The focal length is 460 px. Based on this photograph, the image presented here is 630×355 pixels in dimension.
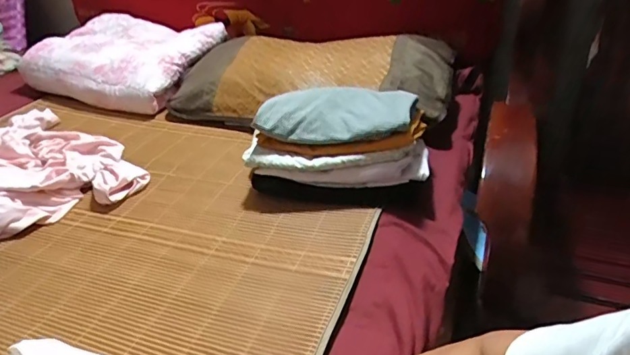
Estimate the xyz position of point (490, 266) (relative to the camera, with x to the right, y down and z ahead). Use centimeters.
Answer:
(27.2, 13.7, 71.0)

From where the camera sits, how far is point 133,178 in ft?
2.883

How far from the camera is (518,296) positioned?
2.393ft

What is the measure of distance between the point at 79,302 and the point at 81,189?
31.7 centimetres

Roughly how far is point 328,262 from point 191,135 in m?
0.538

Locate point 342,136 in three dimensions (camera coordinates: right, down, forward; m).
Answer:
(0.046, -0.067, 0.750)

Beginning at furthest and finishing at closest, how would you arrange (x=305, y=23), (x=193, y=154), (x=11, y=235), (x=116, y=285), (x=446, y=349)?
(x=305, y=23) → (x=193, y=154) → (x=11, y=235) → (x=116, y=285) → (x=446, y=349)

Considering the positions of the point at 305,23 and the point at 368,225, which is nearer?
the point at 368,225

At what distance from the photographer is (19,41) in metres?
1.554

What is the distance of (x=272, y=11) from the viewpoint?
1.325 m

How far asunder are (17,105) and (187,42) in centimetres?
46.6

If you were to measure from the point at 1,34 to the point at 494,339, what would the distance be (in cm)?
167.5

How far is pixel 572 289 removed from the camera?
2.322 feet

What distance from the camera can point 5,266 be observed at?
70.7 cm

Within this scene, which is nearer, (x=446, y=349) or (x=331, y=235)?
(x=446, y=349)

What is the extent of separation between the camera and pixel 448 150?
877 millimetres

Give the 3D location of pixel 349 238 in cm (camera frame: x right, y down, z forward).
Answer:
(5.0, 9.0, 67.4)

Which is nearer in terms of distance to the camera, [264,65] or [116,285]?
[116,285]

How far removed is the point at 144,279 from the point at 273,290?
7.52 inches

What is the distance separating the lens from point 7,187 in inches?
31.71

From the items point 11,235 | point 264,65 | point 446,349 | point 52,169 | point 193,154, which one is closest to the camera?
point 446,349

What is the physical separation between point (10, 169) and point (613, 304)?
106.7cm

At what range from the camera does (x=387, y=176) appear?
0.728 metres
